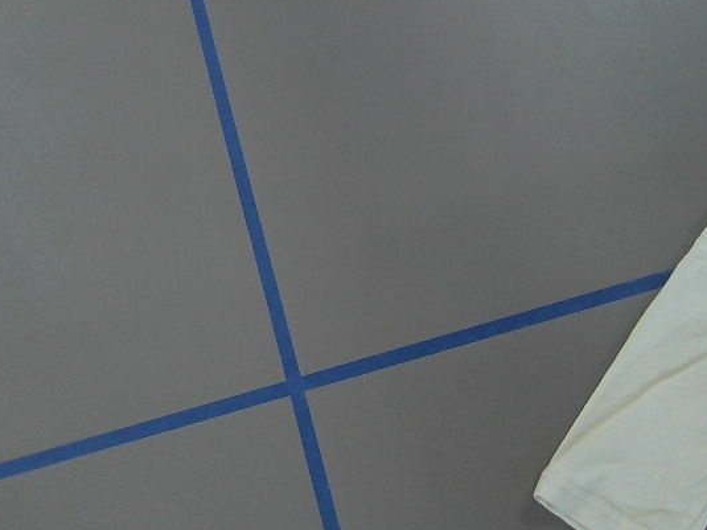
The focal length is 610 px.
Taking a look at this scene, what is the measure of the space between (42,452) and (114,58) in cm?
28.6

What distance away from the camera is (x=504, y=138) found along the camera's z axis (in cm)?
43.8

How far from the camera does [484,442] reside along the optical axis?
15.68 inches

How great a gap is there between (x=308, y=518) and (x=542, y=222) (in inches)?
9.82

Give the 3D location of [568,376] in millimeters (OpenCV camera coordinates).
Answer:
(140, 72, 405)

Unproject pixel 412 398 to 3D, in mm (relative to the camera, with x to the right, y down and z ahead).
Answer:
(39, 87, 404)

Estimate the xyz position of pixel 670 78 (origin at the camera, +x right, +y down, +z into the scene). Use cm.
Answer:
(22.8, -13.4, 44.3)

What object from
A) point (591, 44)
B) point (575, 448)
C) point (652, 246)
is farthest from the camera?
point (591, 44)

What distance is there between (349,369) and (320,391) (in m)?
0.02

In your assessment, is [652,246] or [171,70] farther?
[171,70]

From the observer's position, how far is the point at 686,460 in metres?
0.39

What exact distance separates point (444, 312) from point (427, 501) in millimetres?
120

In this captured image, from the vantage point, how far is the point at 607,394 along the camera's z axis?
40.0cm

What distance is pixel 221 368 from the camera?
41.1 centimetres

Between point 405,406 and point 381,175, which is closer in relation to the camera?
point 405,406

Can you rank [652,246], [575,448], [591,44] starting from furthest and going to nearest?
1. [591,44]
2. [652,246]
3. [575,448]

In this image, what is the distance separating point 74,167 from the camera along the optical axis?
0.44 meters

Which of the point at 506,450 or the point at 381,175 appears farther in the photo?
the point at 381,175

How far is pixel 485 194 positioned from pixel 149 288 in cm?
24.2

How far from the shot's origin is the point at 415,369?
408mm

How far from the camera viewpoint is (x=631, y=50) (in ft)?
1.47

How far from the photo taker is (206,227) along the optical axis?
0.43 meters

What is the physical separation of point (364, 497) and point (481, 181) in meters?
0.23
